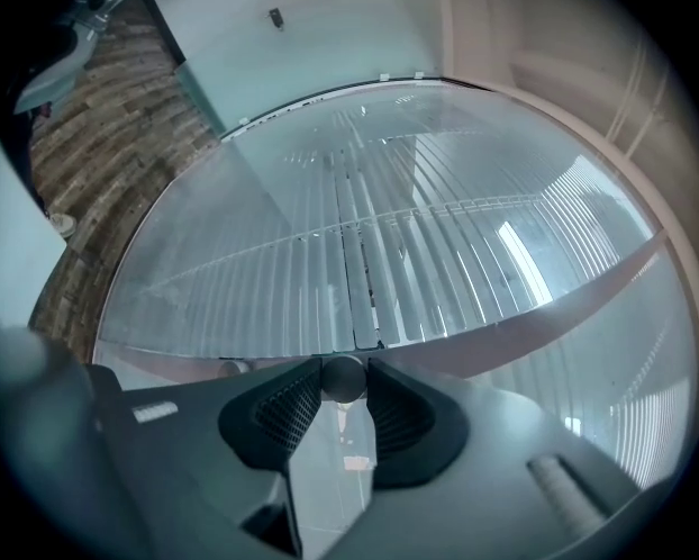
- Find the depth of the spot at pixel (x=366, y=129). Use centimeters.
- 36.8 cm
- How far is the spot at pixel (x=470, y=225) from the spot at pixel (x=366, y=129) in centimeters?
- 40.0 cm
- Find how much deeper the spot at pixel (x=470, y=225) is than the spot at pixel (x=268, y=390) in this image. Use centimeters.
- 12.0 cm
- The spot at pixel (x=368, y=168) nearer to the lens than the spot at pixel (x=262, y=350)?
- no
